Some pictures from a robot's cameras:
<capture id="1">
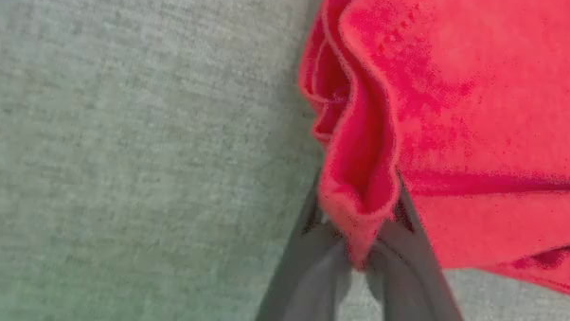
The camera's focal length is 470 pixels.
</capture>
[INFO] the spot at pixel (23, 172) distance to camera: 3.6 inches.
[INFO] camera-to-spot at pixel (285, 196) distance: 4.2 inches.
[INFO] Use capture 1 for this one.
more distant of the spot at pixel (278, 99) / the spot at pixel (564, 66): The spot at pixel (564, 66).
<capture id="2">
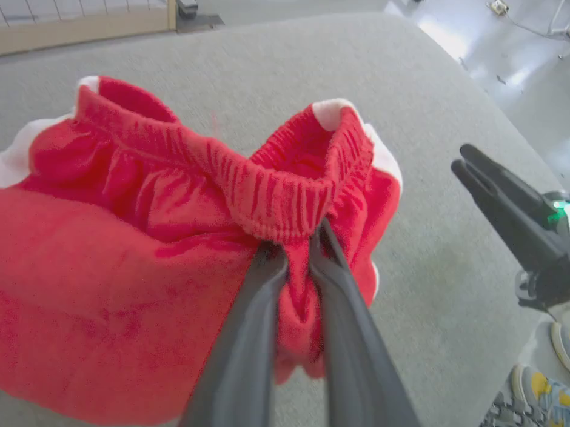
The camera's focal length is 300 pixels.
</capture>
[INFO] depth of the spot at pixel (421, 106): 15.0 inches.
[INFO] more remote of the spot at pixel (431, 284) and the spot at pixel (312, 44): The spot at pixel (312, 44).
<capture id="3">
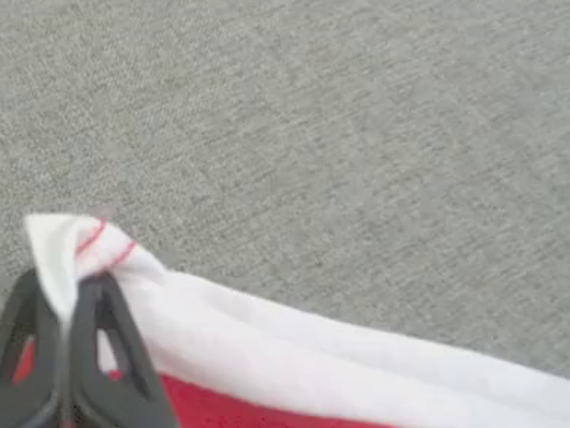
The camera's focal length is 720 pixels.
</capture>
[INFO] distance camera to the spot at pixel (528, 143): 7.6 inches.
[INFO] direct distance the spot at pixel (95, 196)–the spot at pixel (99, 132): 0.6 inches.
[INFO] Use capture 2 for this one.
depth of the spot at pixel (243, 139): 10.2 inches.
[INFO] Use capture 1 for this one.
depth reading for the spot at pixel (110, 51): 3.7 inches.
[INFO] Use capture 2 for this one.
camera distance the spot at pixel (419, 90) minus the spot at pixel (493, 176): 6.4 inches.
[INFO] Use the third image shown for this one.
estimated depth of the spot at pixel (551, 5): 8.8 inches.
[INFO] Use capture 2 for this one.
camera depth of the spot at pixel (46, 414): 6.1 inches.
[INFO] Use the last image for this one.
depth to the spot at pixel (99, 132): 5.9 inches.
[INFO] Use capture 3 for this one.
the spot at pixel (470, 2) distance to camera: 8.4 inches.
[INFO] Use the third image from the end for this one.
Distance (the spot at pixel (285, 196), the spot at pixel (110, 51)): 1.8 inches.
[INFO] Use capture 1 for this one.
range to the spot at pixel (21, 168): 3.6 inches.
